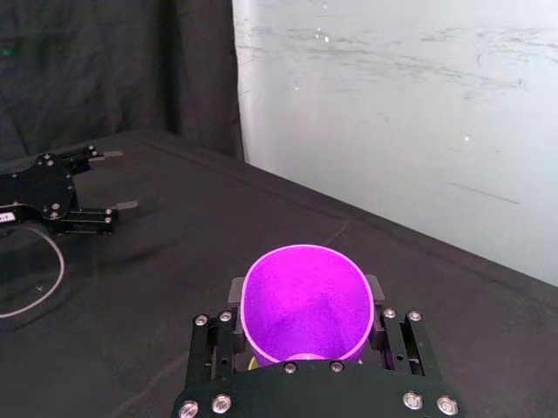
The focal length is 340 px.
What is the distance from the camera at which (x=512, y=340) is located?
29.6cm

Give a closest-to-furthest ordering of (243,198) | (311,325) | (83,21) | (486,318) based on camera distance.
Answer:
1. (311,325)
2. (486,318)
3. (243,198)
4. (83,21)

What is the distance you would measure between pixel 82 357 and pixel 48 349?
0.034m

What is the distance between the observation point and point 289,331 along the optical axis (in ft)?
0.672

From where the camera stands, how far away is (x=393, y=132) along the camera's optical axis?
69.0 centimetres

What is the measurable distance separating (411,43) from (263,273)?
0.583 metres

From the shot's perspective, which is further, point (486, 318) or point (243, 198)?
point (243, 198)

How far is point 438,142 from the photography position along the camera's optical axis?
0.635m

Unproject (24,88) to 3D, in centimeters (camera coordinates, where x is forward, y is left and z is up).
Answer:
(61.2, 46.3, 22.7)

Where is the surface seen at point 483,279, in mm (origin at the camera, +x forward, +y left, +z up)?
(358, -211, -69)

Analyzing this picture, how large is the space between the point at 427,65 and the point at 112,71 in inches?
24.12

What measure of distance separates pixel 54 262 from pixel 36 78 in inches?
16.62

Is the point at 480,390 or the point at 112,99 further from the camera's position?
the point at 112,99

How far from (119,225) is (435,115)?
0.556 m

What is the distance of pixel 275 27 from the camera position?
2.594ft

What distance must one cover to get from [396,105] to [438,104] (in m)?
0.083

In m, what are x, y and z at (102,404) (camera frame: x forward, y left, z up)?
(0.253, 0.134, -0.141)

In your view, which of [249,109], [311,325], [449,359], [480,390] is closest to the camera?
[311,325]

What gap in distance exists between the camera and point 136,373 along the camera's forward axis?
27.4 cm

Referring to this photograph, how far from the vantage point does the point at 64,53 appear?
0.633 metres

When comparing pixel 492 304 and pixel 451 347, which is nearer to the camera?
pixel 451 347

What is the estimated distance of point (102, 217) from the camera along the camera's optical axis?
1.009ft

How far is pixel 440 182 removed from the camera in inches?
26.02
